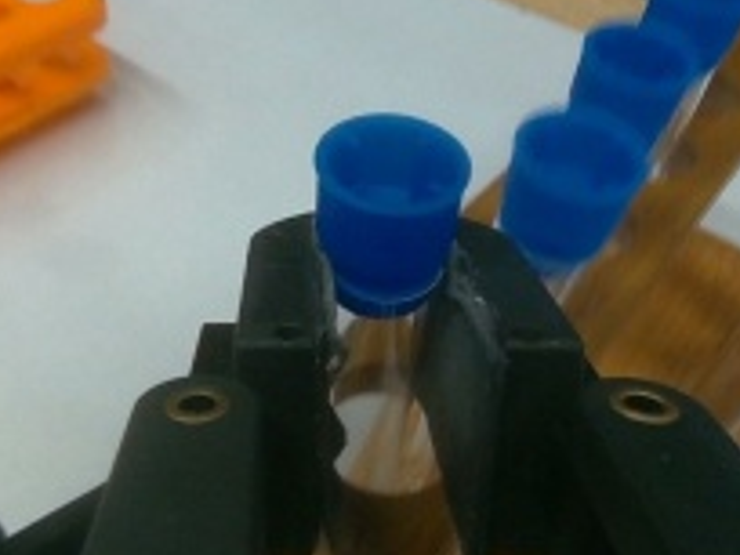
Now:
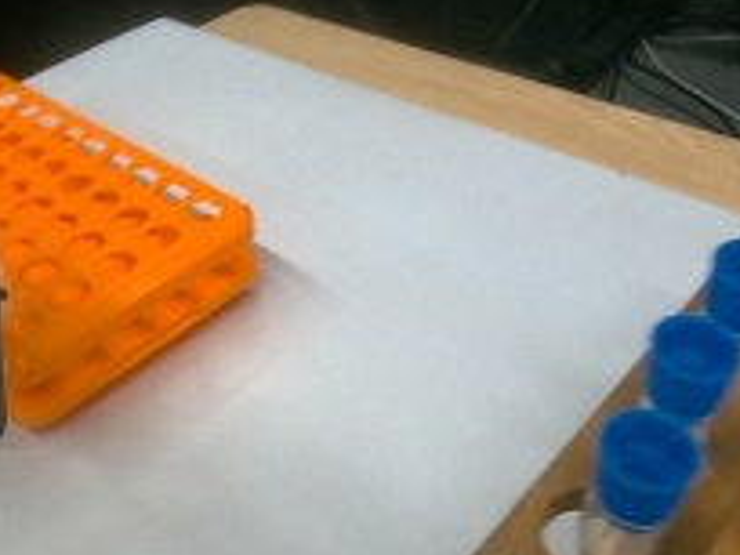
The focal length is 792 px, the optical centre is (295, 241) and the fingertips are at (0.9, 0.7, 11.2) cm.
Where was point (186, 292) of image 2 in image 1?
[15, 83]
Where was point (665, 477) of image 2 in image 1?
[605, 182]
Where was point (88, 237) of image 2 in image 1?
out of view
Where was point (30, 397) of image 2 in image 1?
out of view
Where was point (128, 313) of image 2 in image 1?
out of view
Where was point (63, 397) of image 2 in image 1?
out of view
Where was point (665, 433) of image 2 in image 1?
[601, 138]
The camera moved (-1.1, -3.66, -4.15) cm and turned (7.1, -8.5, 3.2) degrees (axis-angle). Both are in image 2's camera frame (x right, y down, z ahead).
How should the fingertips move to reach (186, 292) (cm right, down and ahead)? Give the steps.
Same point in image 1: (15, 83)
Lens distortion: small
With the camera's turn undone = (15, 83) rotated by (-7.1, 8.5, -3.2) degrees = (140, 199)
Parallax in y = 199 - 292 = -93 px
Pixels from centre = 199 - 241 = -42 px
Depth = (focal length · move down - pixels from centre · move ahead) / parallax = (792 · (-3.66) - (-42) · (-4.15)) / (-93) = (-2898.72 - 174.3) / (-93) = -3073.02 / (-93) = 33.0 cm
Right of the camera = (x - centre x) · depth / focal length = (186 - 295) · 33.0 / 792 = -4.5 cm
Down from the camera = (y - centre y) · depth / focal length = (292 - 241) · 33.0 / 792 = 2.1 cm
From the fingertips = (right, down, depth) - fingertips = (-4.5, 2.1, 33.0) - (0.9, 0.7, 11.2) = (-5.4, 1.4, 21.8) cm
Between the fingers? no
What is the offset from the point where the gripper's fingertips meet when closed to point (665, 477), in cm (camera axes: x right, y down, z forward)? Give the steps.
Same point in image 1: (605, 182)
Lens distortion: small
With the camera's turn undone = (605, 182) rotated by (-7.1, 8.5, -3.2) degrees = (747, 258)
Parallax in y = 258 - 477 = -219 px
Pixels from centre = 258 - 241 = 17 px
Depth = (focal length · move down - pixels from centre · move ahead) / parallax = (792 · (-3.66) - 17 · (-4.15)) / (-219) = (-2898.72 - (-70.55)) / (-219) = -2828.17 / (-219) = 12.9 cm
Right of the camera = (x - centre x) · depth / focal length = (665 - 295) · 12.9 / 792 = 6.0 cm
Down from the camera = (y - centre y) · depth / focal length = (477 - 241) · 12.9 / 792 = 3.8 cm
From the fingertips = (right, down, depth) - fingertips = (6.0, 3.8, 12.9) - (0.9, 0.7, 11.2) = (5.1, 3.1, 1.7) cm
Between the fingers? no
